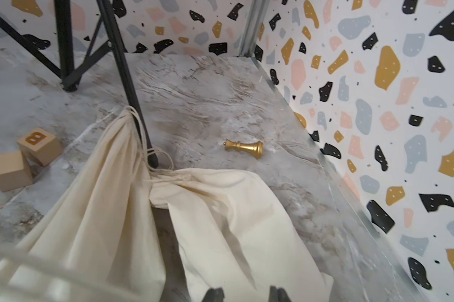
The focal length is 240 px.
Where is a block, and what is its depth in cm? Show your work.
Position in the image: (10, 170)
Edge pixels: (4, 153), (14, 188)
Span in pixels = sqrt((14 - 4)^2 + (188 - 153)^2) = 36 px
Real span ≈ 4.0 cm
Depth = focal length * real span / span in pixels = 240 * 4.0 / 36 = 26.7 cm
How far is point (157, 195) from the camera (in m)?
0.26
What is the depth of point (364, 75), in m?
0.42
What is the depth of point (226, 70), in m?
0.58
